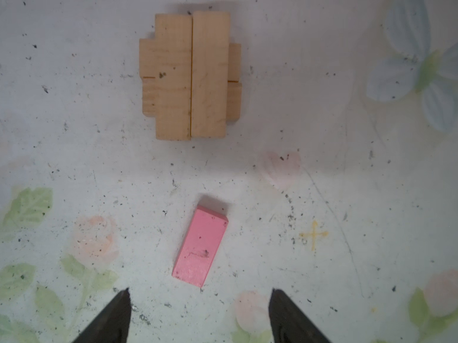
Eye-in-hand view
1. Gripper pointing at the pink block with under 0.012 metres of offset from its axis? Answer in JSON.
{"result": false}
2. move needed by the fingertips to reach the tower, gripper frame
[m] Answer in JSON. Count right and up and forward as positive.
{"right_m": -0.005, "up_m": 0.090, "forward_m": 0.090}
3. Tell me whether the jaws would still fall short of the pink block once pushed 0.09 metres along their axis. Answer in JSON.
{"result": false}
